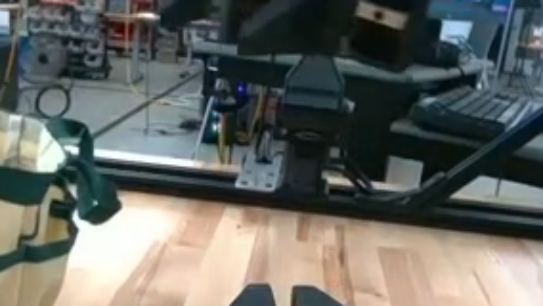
Give me the depth of point (71, 276).
Options: 0.165 m | 0.297 m | 0.535 m
0.535 m

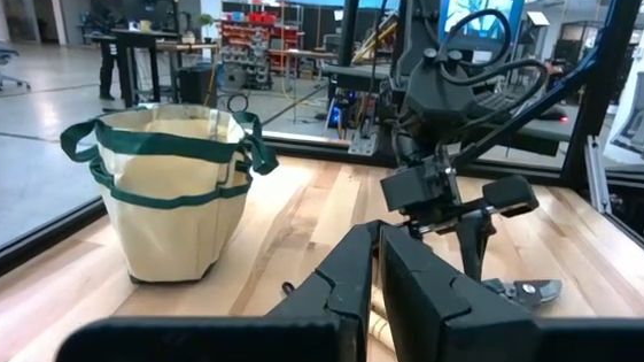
Give me the depth of point (317, 159).
Options: 0.398 m | 0.202 m | 0.785 m
0.785 m

